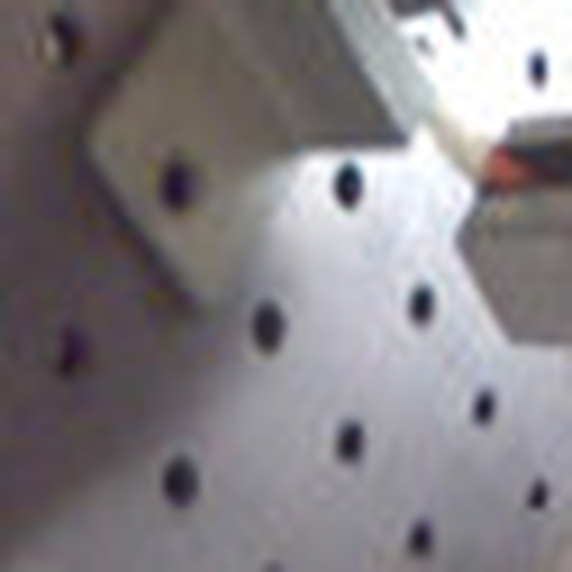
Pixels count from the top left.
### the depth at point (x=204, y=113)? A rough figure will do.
About 14 centimeters.

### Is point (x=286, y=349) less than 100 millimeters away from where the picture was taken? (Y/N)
N.

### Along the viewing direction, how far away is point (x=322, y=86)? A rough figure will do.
It's 14 centimeters away.

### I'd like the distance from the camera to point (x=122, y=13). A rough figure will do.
Looks like 14 centimeters.

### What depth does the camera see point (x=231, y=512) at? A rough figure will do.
I'd estimate 16 centimeters.

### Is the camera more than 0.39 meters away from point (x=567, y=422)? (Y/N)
N.

